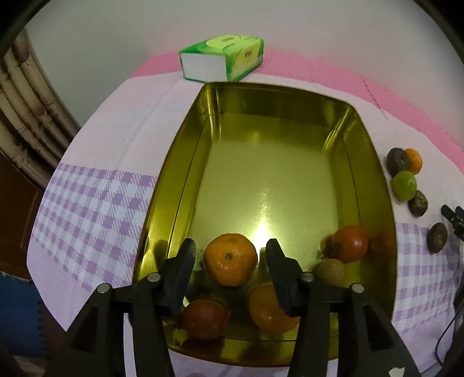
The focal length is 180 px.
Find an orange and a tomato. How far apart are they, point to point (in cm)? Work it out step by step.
Orange: at (229, 257), depth ≈ 11.0 cm
Tomato: at (348, 240), depth ≈ 11.2 cm
Gap across the image ≈ 9.1 cm
Depth gap = 11.2 - 11.0 = 0.2 cm
Distance = √(gap across the image² + depth gap²) = √(9.1² + 0.2²) = 9.1 cm
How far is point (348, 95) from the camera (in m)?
0.244
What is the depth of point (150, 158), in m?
0.183
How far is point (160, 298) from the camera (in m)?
0.067
